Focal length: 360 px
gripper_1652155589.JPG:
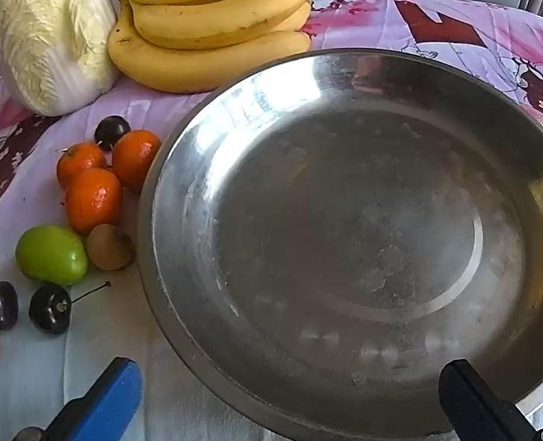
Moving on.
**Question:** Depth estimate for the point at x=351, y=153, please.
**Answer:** 21.3 cm

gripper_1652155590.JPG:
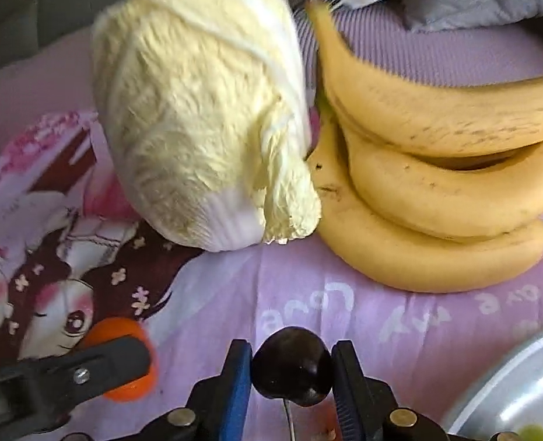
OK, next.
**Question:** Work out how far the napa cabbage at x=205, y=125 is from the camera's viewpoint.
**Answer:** 13.5 cm

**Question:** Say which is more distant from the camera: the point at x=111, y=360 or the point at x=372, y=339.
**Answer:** the point at x=372, y=339

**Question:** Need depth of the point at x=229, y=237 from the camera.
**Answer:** 20.3 cm

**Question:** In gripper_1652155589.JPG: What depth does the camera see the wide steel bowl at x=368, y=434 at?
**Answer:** 10.2 cm

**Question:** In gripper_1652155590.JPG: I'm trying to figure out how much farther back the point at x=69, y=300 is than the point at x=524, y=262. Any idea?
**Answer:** 6.2 cm

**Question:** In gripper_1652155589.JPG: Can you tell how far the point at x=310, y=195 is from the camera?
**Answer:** 19.8 cm

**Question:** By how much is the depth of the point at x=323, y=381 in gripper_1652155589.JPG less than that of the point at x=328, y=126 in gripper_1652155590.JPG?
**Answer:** 5.7 cm

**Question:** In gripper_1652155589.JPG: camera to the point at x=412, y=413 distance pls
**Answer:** 12.0 cm

